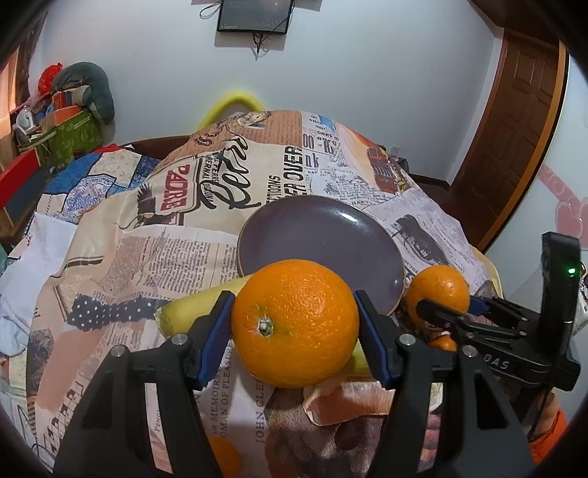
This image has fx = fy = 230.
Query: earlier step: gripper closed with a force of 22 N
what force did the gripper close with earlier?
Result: it closed with a force of 22 N.
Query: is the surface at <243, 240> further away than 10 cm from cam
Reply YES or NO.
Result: YES
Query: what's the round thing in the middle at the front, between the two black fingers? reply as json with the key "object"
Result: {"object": "orange"}
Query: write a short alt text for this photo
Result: a black gripper in front of a bed with a patterned cover, with an orange, a dark round plate and a second gripper in view.
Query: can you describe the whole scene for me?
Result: it's a bedroom-like space with a bed or low surface covered in a printed, patchwork-style cloth, with a dark round plate and some fruit-like items on it. a black gripper is in the foreground and another black gripper reaches in from the right. behind them are pale walls, a brown door and a pile of stuff on the left.
